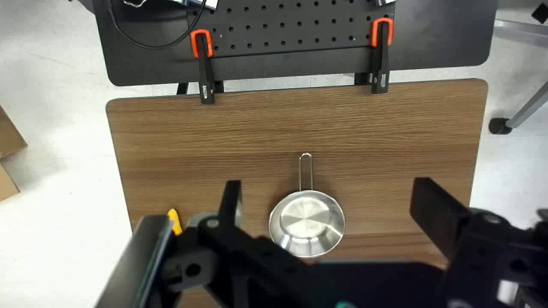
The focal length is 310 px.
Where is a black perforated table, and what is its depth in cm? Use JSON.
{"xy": [283, 38], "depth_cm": 46.4}
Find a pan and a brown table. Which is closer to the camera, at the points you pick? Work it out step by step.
Pan: at (307, 220), depth ≈ 58.3 cm
Brown table: at (376, 128), depth ≈ 52.9 cm
Comparison: 52.9 < 58.3
Closer to the camera: brown table
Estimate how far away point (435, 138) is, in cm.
53.5
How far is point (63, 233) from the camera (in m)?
1.41
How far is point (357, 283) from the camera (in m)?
0.09
